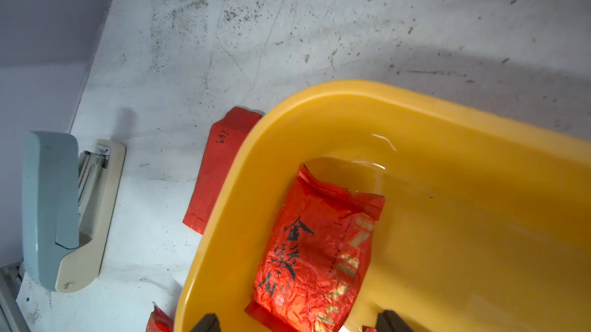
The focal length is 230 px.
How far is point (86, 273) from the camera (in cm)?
24.4
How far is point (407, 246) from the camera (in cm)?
13.0
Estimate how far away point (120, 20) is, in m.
0.273
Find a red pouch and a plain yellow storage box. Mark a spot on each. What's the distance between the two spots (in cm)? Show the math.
Red pouch: pixel (315, 262), depth ≈ 13.2 cm
Plain yellow storage box: pixel (498, 264), depth ≈ 11.3 cm
Gap in the image plane ≈ 8.9 cm
Depth gap = 13.2 − 11.3 = 1.9 cm
Distance = √(gap in the image plane² + depth gap²) = √(8.9² + 1.9²) = 9.1 cm
